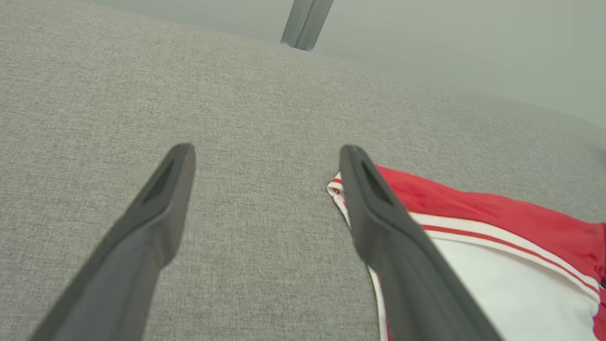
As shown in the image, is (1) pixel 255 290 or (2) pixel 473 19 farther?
(2) pixel 473 19

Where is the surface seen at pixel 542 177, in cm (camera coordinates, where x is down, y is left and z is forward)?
(0.6, -24.4, 40.1)

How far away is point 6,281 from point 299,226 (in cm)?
16.1

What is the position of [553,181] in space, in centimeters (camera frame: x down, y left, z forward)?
(1.0, -25.7, 40.4)

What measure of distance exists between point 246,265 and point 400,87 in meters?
0.326

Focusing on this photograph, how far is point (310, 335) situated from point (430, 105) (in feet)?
1.058

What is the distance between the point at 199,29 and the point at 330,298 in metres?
0.329

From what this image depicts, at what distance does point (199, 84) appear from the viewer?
0.307 m

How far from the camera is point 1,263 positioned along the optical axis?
0.160 m

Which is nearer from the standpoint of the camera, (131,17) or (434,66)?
(131,17)

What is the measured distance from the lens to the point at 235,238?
0.218 metres

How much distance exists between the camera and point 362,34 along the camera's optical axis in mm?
760

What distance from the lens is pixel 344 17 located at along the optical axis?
72.7 centimetres

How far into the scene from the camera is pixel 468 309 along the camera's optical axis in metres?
0.067

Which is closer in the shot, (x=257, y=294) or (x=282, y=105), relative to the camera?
(x=257, y=294)

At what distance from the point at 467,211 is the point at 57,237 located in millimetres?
273

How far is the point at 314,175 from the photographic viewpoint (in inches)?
10.89

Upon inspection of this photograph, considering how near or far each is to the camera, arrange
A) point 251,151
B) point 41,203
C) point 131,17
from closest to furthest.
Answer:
point 41,203
point 251,151
point 131,17

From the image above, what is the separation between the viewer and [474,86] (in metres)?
0.904

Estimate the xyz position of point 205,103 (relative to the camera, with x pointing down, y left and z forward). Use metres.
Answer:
(-0.055, 0.080, 0.290)

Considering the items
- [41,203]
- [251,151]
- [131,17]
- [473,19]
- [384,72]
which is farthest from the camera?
[473,19]

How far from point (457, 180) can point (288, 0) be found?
0.510 meters

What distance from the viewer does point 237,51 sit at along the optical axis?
15.07 inches
